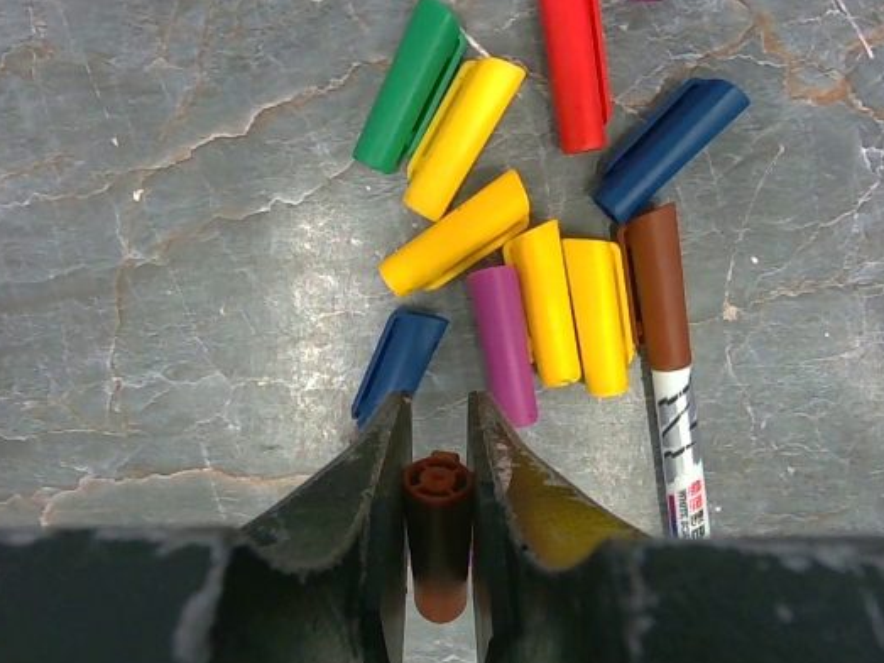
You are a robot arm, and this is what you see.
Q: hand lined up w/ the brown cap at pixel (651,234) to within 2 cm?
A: nope
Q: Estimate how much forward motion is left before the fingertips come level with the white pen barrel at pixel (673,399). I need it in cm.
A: 1.3 cm
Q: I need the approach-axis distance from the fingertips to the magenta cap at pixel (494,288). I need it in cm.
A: 3.0 cm
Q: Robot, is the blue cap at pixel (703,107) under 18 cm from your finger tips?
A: yep
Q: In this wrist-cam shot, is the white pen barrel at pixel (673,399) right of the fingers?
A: yep
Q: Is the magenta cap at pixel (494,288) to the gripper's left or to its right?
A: right
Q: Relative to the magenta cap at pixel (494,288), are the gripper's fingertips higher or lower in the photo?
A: lower
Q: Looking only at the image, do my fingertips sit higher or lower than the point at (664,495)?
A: higher
